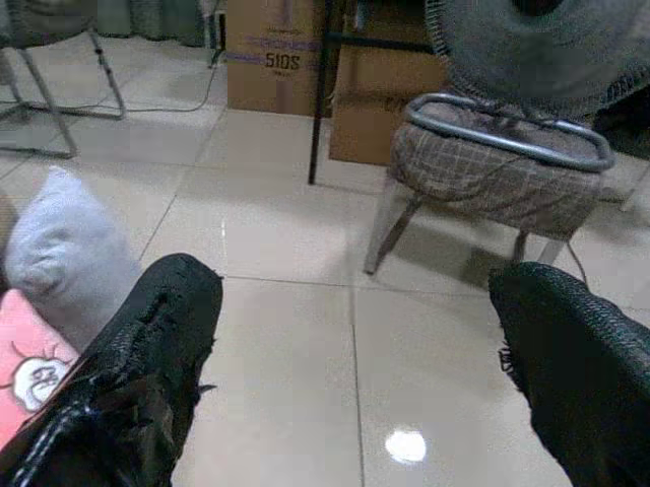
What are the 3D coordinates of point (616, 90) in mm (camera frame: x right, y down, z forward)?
(536, -272, 756)

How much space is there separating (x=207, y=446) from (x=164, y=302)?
76.0cm

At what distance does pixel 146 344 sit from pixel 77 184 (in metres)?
0.724

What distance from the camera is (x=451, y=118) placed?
894mm

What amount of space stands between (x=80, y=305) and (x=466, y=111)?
0.856 meters

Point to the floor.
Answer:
(295, 335)

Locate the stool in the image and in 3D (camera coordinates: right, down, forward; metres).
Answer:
(498, 172), at (0.329, -0.126, 0.781)

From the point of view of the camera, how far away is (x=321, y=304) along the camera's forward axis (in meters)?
1.000

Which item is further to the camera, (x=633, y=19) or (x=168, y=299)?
(x=633, y=19)

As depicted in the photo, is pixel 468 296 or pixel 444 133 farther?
pixel 468 296

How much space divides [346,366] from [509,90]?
0.670 meters

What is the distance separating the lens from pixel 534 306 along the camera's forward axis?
0.269 feet

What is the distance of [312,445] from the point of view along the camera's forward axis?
741 mm

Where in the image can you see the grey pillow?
[62,248]

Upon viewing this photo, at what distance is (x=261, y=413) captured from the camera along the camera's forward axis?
779 mm

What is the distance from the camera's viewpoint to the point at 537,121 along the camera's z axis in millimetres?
934

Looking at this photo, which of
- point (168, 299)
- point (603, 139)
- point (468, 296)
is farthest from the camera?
point (468, 296)

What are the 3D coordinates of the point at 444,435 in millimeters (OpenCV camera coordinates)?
(226, 370, 776)

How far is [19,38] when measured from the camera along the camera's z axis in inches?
48.07

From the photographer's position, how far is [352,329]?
95.2 cm
